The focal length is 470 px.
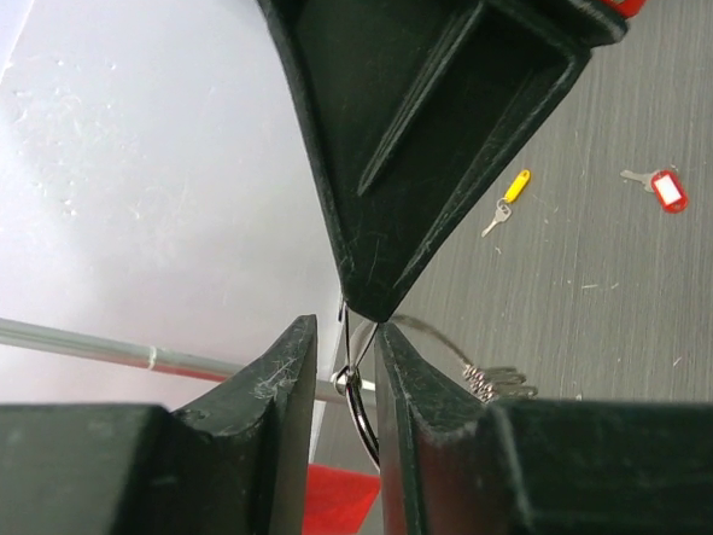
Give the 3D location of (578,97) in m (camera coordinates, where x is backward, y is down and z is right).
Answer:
(-0.598, -0.215, 0.280)

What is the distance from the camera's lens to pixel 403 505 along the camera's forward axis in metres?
0.078

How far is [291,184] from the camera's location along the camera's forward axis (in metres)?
0.819

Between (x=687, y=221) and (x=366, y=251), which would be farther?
(x=687, y=221)

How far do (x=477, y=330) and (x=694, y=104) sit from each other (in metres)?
0.338

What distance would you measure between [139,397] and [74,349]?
12.15 inches

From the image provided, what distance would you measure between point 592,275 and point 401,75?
484 mm

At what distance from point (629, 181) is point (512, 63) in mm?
492

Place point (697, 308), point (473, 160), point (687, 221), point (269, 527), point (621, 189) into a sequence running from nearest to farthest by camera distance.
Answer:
point (269, 527), point (473, 160), point (697, 308), point (687, 221), point (621, 189)

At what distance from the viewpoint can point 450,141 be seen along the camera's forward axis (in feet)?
0.356

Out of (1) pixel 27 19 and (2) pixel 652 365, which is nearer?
(2) pixel 652 365

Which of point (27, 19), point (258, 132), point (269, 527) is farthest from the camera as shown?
point (258, 132)

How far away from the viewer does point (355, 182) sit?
4.47 inches

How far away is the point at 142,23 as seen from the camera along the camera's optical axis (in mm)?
676

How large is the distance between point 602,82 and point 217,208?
22.01 inches

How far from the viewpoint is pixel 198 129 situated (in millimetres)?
724

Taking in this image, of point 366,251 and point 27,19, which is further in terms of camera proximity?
point 27,19

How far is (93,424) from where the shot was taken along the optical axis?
34 mm

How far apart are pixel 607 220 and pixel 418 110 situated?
1.614ft

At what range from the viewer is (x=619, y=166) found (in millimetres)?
528

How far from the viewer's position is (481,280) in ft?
2.069

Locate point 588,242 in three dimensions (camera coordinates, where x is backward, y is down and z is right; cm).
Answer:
(-53.1, -2.8, 25.9)

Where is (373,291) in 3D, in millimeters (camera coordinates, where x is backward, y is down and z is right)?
(-124, 6, 4)
